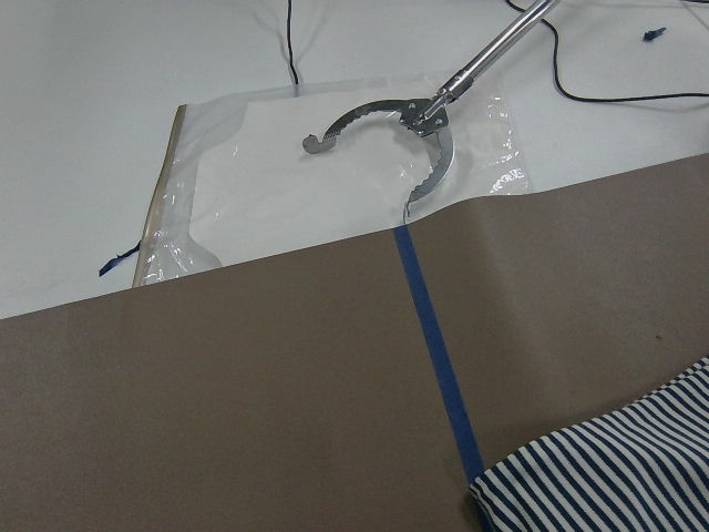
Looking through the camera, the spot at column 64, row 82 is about 667 millimetres away.
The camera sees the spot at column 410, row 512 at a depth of 260 millimetres.
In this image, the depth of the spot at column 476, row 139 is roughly 524 millimetres.
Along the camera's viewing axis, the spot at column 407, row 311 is 318 millimetres out.
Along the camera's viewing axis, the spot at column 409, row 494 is 264 millimetres out.
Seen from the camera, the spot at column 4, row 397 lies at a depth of 323 millimetres.
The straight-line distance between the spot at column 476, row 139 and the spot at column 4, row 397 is 452 millimetres.
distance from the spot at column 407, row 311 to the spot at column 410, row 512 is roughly 113 millimetres
